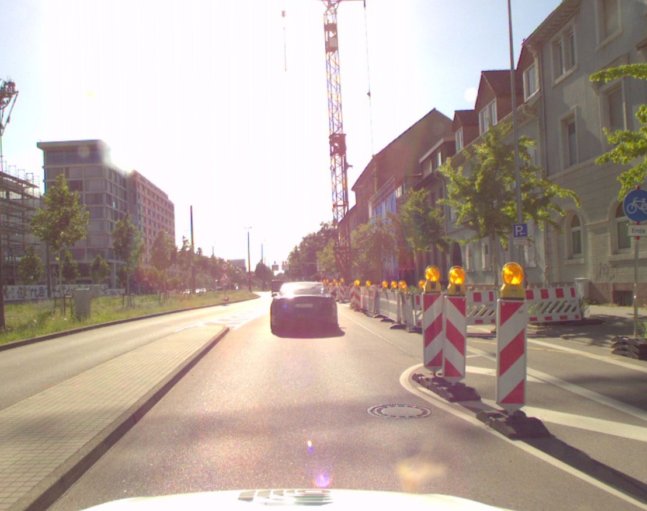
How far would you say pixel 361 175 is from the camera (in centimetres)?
7338

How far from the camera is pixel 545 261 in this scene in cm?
2520

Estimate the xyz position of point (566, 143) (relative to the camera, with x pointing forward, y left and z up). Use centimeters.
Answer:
(2367, -953, 437)

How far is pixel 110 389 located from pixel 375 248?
120 ft

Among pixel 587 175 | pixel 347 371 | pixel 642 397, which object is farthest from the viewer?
pixel 587 175

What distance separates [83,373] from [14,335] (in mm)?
7451

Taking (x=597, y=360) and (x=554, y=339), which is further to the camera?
(x=554, y=339)

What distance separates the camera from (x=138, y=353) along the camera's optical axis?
35.4 ft

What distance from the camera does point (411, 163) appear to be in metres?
63.2

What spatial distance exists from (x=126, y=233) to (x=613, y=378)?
29.3 meters

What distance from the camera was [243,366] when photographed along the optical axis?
9.85 meters

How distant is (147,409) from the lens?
643 cm

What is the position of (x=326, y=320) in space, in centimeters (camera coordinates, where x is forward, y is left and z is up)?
(1568, 1, -179)

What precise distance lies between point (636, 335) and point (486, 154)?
9.56 meters

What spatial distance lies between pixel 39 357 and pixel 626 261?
17.8m

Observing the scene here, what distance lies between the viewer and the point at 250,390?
24.8 ft

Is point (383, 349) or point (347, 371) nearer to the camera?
point (347, 371)

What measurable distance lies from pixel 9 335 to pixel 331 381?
34.2 feet

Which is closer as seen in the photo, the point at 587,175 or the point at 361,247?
the point at 587,175

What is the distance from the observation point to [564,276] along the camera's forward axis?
943 inches

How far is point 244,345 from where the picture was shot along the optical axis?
1293 cm

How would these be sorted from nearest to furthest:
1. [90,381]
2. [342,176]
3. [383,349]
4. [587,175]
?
[90,381] → [383,349] → [587,175] → [342,176]

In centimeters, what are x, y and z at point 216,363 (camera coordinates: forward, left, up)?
(1021, 200, -196)
